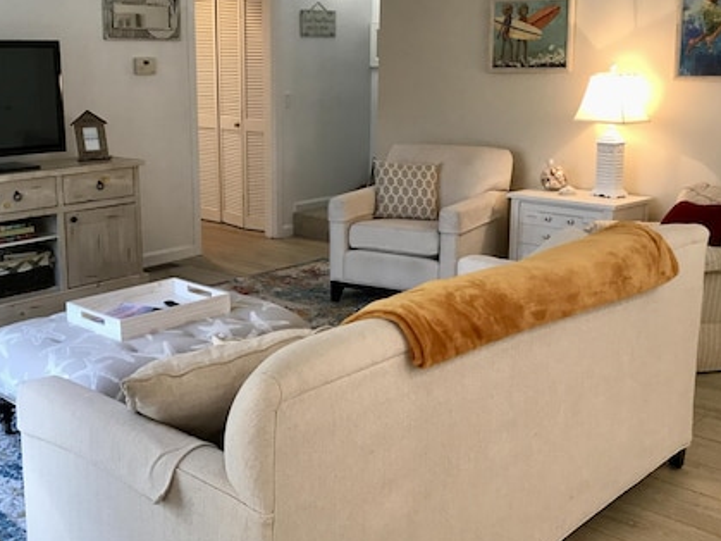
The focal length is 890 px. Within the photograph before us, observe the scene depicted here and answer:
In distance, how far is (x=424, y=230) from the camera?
4911 mm

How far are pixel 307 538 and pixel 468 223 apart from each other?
3.32 m

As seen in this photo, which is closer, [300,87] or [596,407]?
[596,407]

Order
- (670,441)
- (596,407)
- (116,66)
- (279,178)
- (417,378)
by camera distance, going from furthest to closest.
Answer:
(279,178) > (116,66) > (670,441) > (596,407) > (417,378)

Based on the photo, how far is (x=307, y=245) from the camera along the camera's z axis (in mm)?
6700

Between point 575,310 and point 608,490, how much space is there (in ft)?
2.32

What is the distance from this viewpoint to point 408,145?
5680 mm

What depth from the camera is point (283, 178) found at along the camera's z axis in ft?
22.7

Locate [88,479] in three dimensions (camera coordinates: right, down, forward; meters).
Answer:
(-0.60, 0.46, 1.96)

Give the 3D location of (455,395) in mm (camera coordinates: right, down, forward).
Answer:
(208, 276, 1998)

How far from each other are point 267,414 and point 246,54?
5.68 m

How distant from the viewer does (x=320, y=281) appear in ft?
18.5

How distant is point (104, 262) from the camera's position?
5.15 meters

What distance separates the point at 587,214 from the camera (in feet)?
16.0

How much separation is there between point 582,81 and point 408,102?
125 centimetres

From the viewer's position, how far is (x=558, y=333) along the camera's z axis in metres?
2.31

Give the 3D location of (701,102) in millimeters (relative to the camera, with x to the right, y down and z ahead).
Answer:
(1800, -892, 4791)

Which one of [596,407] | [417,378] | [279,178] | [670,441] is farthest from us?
[279,178]

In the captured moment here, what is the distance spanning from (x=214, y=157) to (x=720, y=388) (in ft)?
15.4

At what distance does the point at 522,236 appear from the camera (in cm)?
511

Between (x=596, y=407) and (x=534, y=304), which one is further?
(x=596, y=407)

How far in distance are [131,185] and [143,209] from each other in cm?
75
